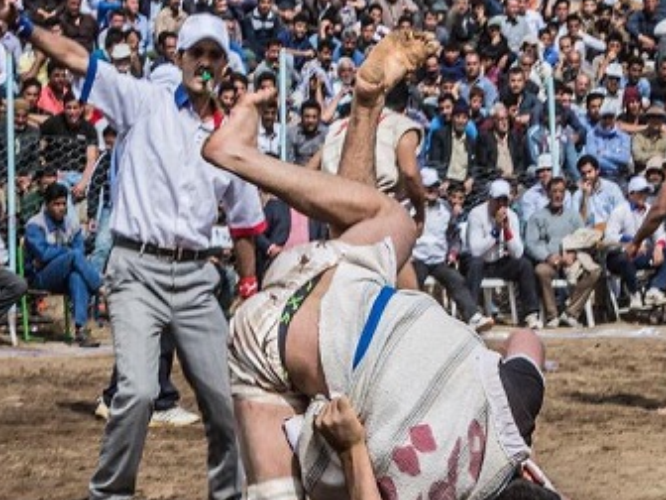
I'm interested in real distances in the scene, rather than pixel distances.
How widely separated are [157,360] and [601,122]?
12741 mm

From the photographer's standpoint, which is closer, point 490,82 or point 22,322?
point 22,322

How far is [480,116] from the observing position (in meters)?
20.1

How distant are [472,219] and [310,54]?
3544mm

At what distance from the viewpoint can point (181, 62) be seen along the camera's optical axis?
8.07 metres

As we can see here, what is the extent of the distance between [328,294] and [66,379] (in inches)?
357

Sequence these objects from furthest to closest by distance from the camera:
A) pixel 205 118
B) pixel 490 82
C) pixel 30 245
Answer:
1. pixel 490 82
2. pixel 30 245
3. pixel 205 118

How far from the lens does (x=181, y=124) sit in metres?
8.54

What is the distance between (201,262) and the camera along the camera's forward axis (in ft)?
27.9

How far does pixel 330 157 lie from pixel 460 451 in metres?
3.03

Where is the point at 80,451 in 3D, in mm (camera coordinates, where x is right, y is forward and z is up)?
(-1391, 11025, -1112)

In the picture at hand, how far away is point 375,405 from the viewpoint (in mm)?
5262

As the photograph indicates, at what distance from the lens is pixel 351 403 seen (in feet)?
17.2

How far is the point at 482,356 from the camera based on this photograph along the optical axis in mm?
5515

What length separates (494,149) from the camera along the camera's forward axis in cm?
1976

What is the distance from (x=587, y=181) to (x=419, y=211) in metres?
10.7

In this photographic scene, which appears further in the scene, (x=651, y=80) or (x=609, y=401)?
(x=651, y=80)

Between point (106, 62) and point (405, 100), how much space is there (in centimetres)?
1227

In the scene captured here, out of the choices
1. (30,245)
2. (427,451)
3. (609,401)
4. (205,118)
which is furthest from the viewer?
(30,245)

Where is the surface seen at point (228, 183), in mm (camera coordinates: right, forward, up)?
(-453, 8677, 291)

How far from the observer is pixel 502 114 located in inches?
778

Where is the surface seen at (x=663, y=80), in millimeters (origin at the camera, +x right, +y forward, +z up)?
(3693, 21852, 1902)

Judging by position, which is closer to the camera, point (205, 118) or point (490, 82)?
point (205, 118)
